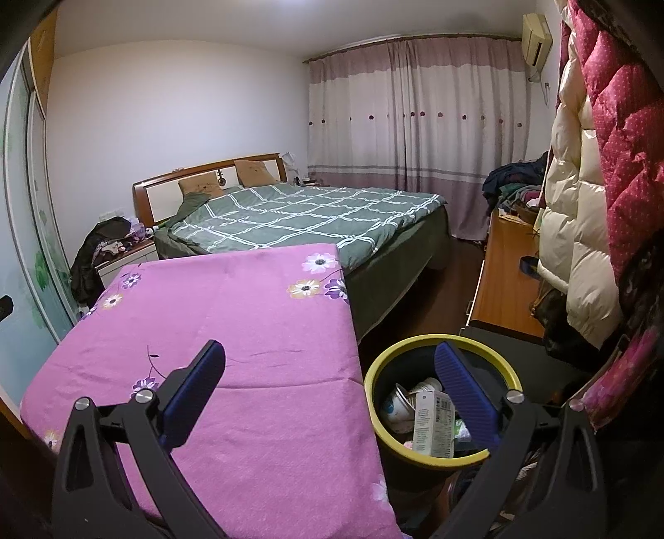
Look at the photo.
the surface at [317, 482]–the pink cloth @ [257, 331] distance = 0.8 ft
the pink cloth @ [257, 331] observed depth = 1.2 ft
the surface at [300, 218] camera distance = 5.4 ft
camera-to-surface at [435, 332] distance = 4.8 ft
distance camera to the surface at [389, 280] = 4.0 ft
farthest of the surface at [321, 54] and the surface at [427, 372] = the surface at [321, 54]
